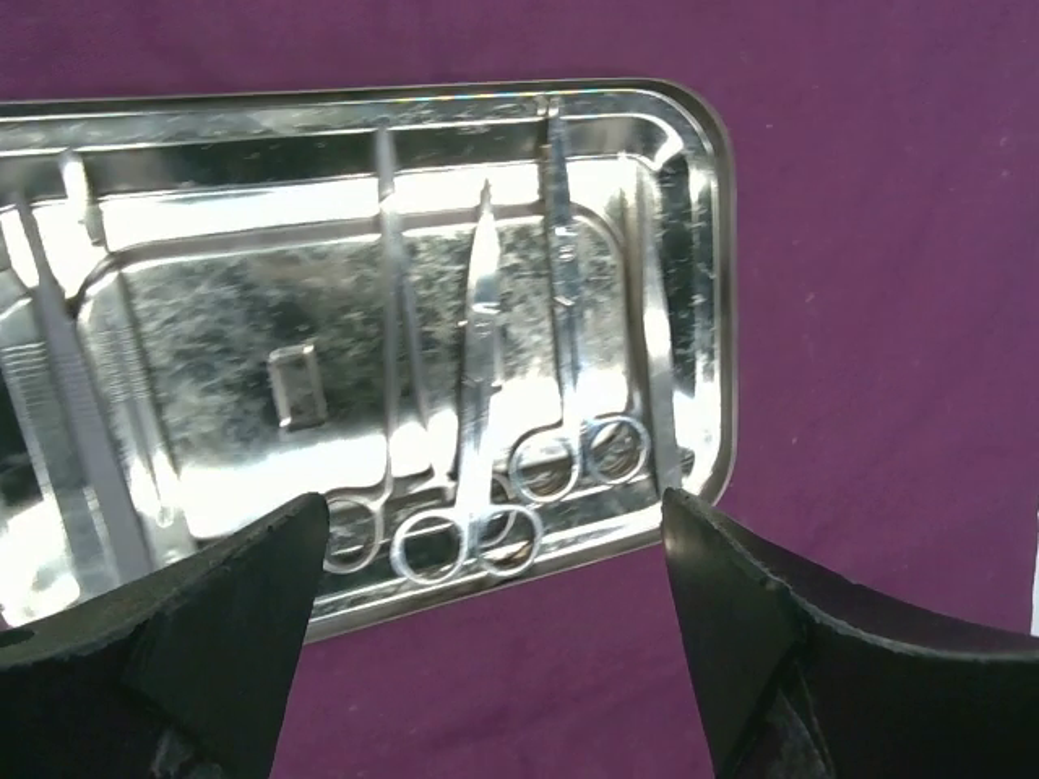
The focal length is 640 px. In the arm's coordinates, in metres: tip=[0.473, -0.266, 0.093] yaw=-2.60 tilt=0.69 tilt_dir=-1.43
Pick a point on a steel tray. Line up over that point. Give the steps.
Steel tray: at (698, 242)
Going straight down, the gripper lands at: (439, 426)
Gap right in the picture ≈ 0.096 m
Gap up in the picture ≈ 0.061 m
Picture right, in the arm's axes = (cos(yaw), sin(yaw)) = (cos(-2.60), sin(-2.60)) = (-0.857, -0.516)
Picture up, in the arm's axes = (-sin(yaw), cos(yaw)) = (0.516, -0.857)
Move = gap right × picture right + gap up × picture up = 0.096 × (-0.857, -0.516) + 0.061 × (0.516, -0.857) = (-0.051, -0.102) m
Goal = tip + move = (0.473, -0.266) + (-0.051, -0.102) = (0.422, -0.368) m
Length of the move = √((-0.051)² + (-0.102)²) = 0.114 m
Lined up already (within 0.02 m)? 0.114 ≥ 0.02, so no
